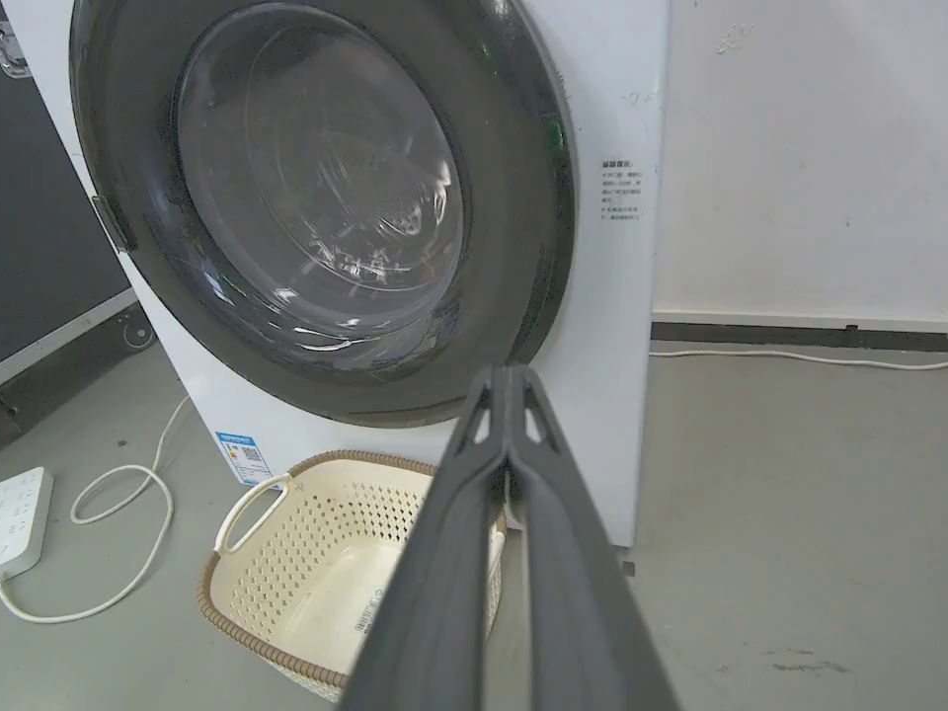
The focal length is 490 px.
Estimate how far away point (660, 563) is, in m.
0.620
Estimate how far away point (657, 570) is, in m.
0.614
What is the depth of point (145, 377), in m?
1.162
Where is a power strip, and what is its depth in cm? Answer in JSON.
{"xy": [5, 554], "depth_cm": 70.3}
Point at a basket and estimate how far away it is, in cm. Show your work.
Position in the image: (289, 591)
Opposite edges: (262, 657), (348, 450)
Span in pixels = sqrt((348 - 262)^2 + (657 - 450)^2) = 224 px
True span: about 24.9 cm
Depth = focal length * true span / span in pixels = 490 * 24.9 / 224 = 54.5 cm
